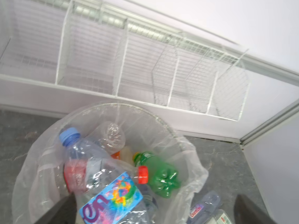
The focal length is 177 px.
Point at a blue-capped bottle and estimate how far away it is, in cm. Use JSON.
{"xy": [111, 204], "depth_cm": 26.0}
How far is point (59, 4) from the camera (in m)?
0.358
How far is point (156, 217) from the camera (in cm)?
30.6
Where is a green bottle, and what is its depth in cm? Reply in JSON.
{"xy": [157, 174], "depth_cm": 34.4}
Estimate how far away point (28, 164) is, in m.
0.268
